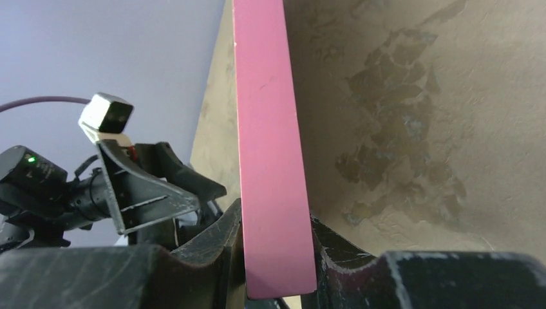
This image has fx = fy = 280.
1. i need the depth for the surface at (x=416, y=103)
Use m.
0.224 meters
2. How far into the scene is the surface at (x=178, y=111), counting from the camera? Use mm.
698 millimeters
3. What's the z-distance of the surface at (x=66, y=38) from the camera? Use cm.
55.0 centimeters
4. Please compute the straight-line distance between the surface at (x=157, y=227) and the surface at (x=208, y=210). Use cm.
13.9 centimeters
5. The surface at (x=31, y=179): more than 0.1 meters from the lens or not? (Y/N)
Y
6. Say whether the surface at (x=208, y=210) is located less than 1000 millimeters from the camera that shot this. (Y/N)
Y
